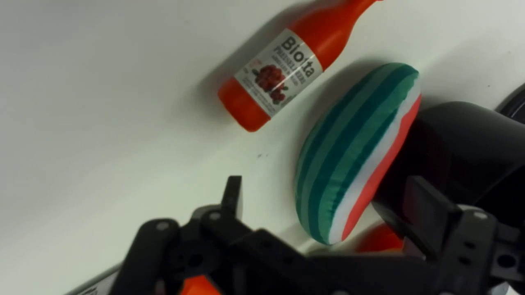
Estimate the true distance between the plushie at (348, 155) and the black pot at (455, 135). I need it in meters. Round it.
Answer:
0.07 m
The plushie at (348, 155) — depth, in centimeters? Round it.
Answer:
17 cm
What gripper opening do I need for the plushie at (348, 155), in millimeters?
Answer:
51 mm
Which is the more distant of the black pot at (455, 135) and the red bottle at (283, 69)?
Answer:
the black pot
